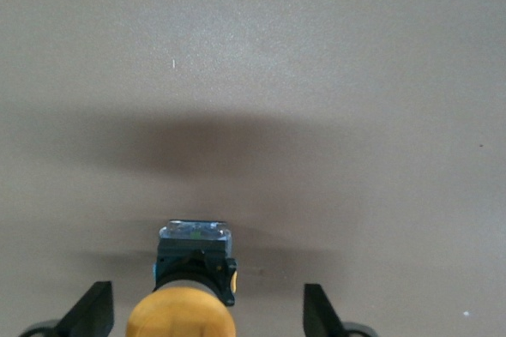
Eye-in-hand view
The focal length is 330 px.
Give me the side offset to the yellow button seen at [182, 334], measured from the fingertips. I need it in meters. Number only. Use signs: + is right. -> -0.007
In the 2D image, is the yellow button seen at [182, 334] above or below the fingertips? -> below
